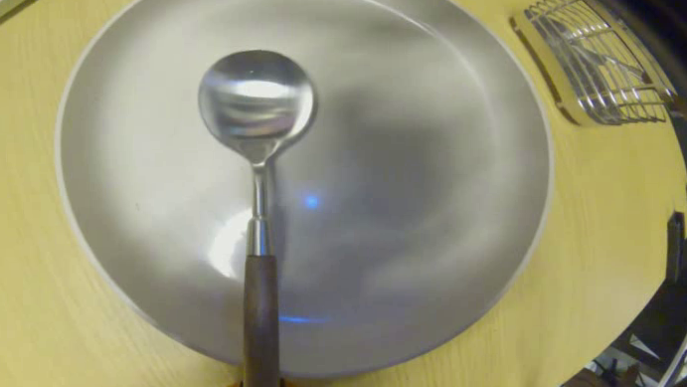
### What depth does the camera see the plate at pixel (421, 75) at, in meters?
About 0.153 meters.

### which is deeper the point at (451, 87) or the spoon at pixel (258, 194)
The point at (451, 87).

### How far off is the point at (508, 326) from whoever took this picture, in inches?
About 6.2 inches.

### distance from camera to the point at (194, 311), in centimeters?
About 10.8 centimeters.

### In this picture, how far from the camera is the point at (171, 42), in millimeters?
About 124 millimeters.

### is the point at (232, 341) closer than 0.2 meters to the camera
Yes.

